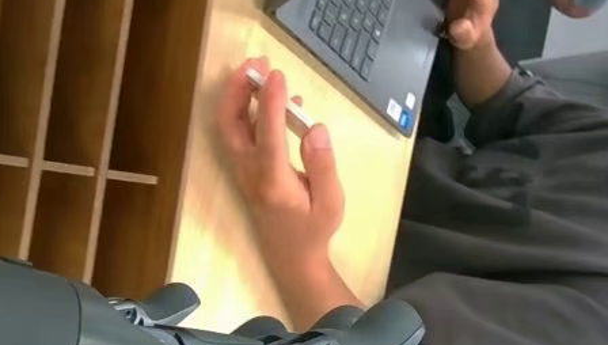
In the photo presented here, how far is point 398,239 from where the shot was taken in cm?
69.7

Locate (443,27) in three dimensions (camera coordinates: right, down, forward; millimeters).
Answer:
(153, -161, 668)

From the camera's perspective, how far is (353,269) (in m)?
0.611

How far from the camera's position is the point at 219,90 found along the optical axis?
437 mm

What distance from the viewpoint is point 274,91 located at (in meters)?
0.396

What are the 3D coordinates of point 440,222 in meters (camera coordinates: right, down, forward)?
(0.157, 0.058, 0.700)

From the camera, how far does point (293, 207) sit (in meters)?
0.422

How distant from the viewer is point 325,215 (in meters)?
0.431

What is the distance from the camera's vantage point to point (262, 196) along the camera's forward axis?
0.417 m

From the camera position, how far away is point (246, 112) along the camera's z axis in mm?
417

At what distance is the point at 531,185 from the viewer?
68.0cm
